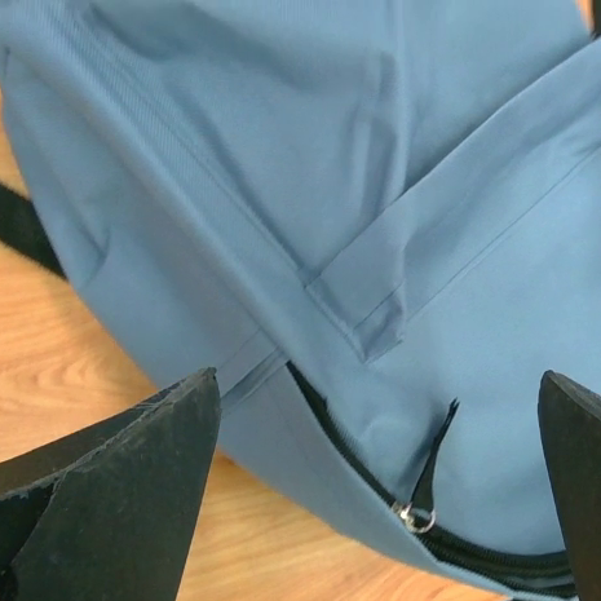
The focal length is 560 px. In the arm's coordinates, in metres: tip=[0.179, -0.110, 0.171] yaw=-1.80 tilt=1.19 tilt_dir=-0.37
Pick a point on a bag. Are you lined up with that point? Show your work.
Bag: at (375, 212)
Going straight down, the gripper lands at: (317, 406)
Error right in the picture: about 0.013 m
Error up in the picture: about 0.072 m
Picture right, in the arm's axes = (cos(yaw), sin(yaw)) = (cos(-1.80), sin(-1.80)) = (-0.227, -0.974)
Picture up, in the arm's axes = (-sin(yaw), cos(yaw)) = (0.974, -0.227)
Move = error right * picture right + error up * picture up = 0.013 * (-0.227, -0.974) + 0.072 * (0.974, -0.227) = (0.067, -0.029) m
Target = tip + move = (0.179, -0.110) + (0.067, -0.029) = (0.246, -0.139) m
Distance to move = sqrt(0.067^2 + (-0.029)^2) = 0.073 m
Lined up (within 0.02 m)? 0.073 >= 0.02, so no
